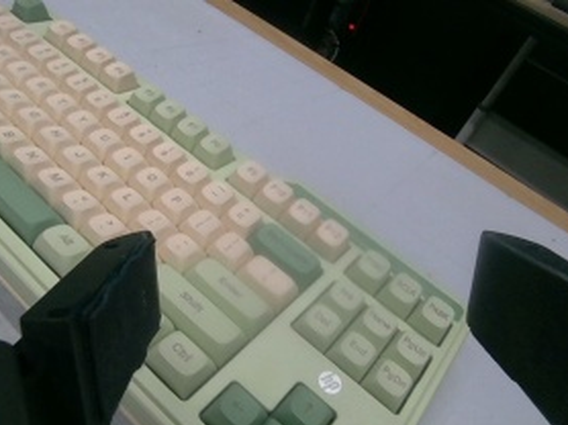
The Ctrl key near (178, 362) less wide than 4.4 centimetres?
Yes
Judging from the image, how far is the space bar near (5, 191) from the keyboard near (58, 158) in cm? Round it.
Roughly 3 centimetres
The Ctrl key near (178, 362) or the keyboard: which one is farther away from the camera?
The keyboard
